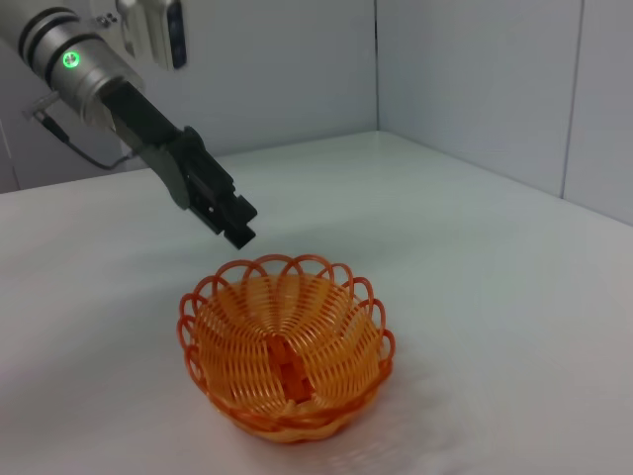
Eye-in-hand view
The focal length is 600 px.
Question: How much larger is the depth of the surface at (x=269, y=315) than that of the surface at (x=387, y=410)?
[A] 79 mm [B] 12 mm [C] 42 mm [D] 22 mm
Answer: [A] 79 mm

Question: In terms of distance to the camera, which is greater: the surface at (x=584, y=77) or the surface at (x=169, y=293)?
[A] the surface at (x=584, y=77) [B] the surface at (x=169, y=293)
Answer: [A] the surface at (x=584, y=77)

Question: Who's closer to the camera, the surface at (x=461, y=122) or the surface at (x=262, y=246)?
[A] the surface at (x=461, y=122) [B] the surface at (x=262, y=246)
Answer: [B] the surface at (x=262, y=246)

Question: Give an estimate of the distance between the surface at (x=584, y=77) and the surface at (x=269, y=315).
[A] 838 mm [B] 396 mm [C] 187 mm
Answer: [B] 396 mm

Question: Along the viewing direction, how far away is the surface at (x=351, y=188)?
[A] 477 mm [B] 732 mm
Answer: [B] 732 mm

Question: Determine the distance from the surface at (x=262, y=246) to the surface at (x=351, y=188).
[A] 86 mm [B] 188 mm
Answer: [B] 188 mm

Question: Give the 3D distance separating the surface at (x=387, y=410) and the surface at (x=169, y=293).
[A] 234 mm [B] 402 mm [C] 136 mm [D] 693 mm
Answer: [A] 234 mm

